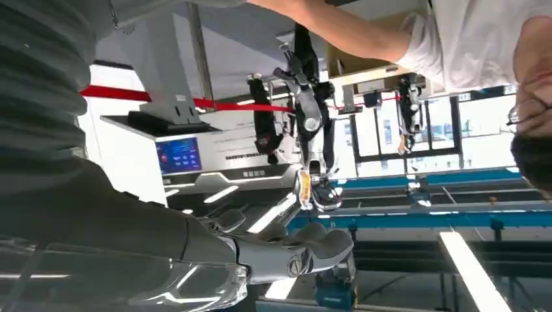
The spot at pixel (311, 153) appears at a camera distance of 1.8 meters.
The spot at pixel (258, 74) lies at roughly 5.5 meters from the camera.
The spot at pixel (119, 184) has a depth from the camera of 3.1 meters.
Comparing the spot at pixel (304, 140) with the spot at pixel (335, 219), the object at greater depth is the spot at pixel (335, 219).
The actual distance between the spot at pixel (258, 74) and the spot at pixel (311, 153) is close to 4.0 meters.
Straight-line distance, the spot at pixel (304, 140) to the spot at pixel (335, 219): 3.2 meters.
